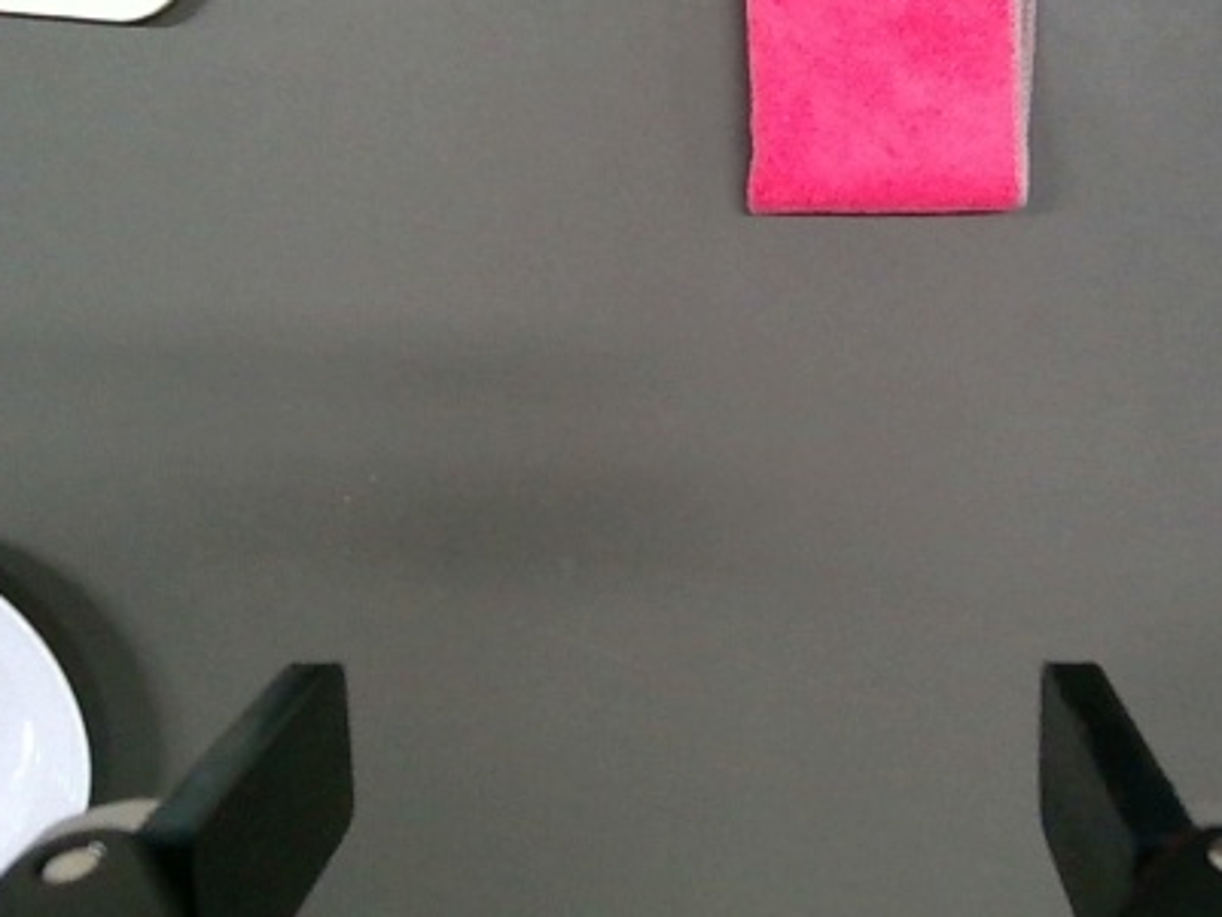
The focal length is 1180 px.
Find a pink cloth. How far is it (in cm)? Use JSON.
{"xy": [882, 77], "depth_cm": 50.6}
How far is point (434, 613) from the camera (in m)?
0.585
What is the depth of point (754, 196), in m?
0.520
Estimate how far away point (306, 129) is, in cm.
54.3
